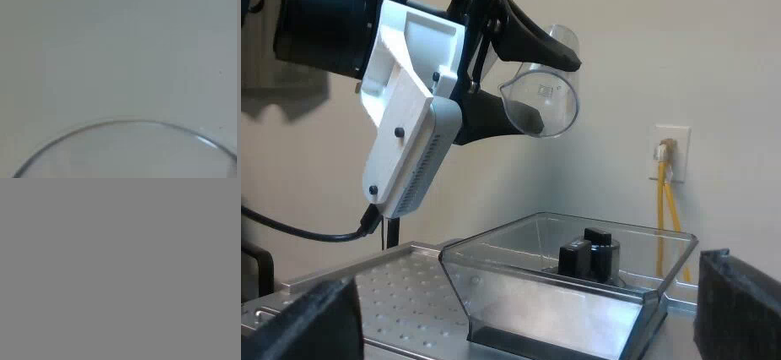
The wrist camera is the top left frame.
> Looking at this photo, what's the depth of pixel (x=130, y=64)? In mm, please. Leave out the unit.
743
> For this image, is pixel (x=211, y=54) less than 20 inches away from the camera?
no
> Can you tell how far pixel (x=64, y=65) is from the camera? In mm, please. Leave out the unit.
716
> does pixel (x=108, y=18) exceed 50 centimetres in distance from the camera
yes
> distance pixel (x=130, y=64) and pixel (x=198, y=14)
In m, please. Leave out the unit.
0.137
